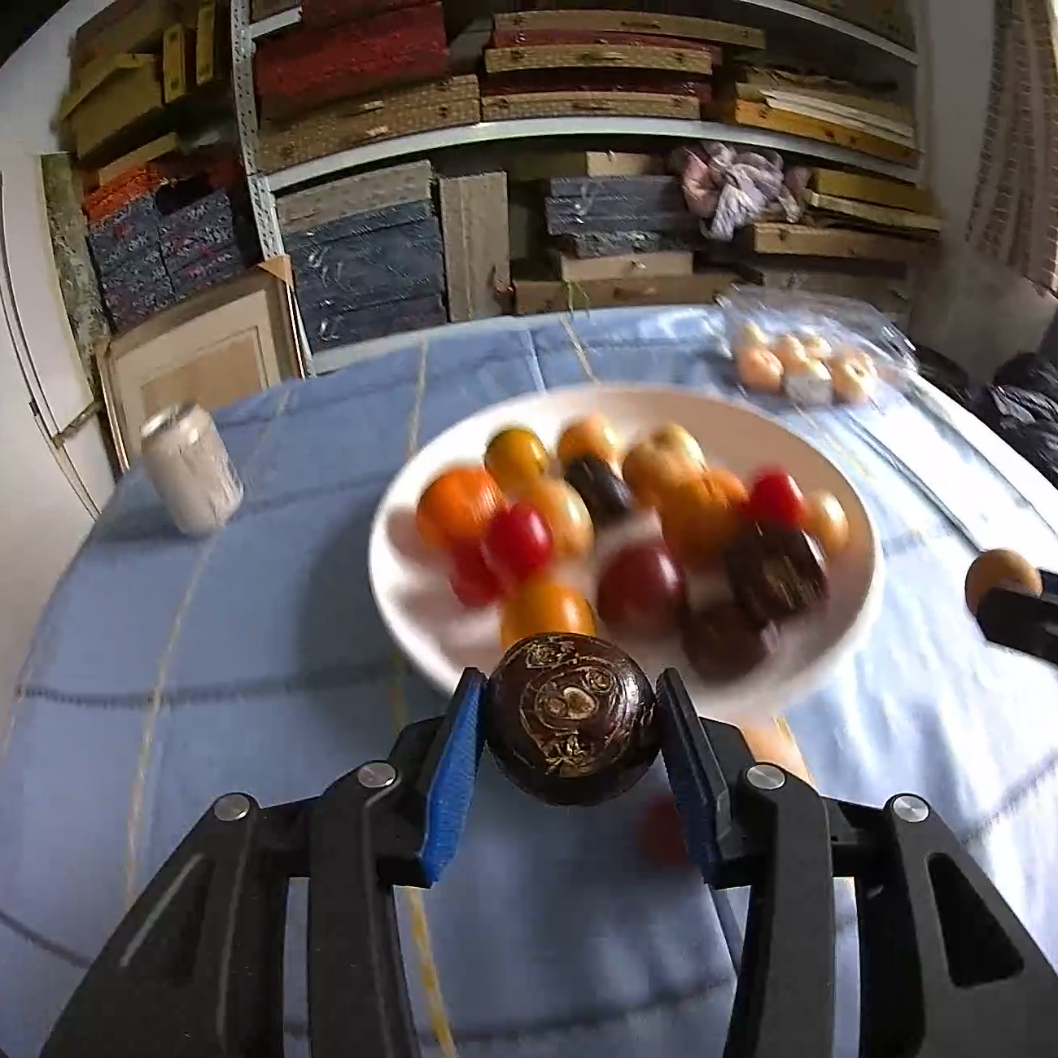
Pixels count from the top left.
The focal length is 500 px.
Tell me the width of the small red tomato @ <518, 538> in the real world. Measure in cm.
Approximately 3.0 cm.
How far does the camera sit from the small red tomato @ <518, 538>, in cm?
Approximately 20.2 cm.
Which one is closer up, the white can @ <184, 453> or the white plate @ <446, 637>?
The white plate.
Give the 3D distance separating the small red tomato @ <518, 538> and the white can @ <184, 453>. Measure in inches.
Approximately 10.3 in.
